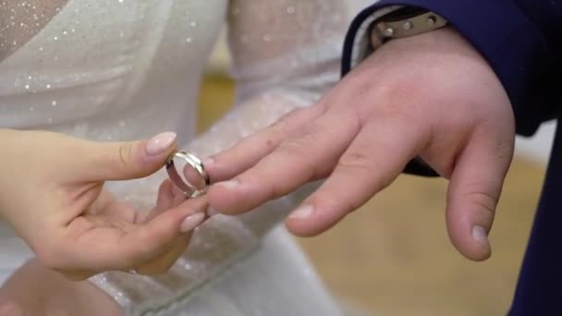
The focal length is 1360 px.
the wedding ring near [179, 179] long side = 2.2 centimeters
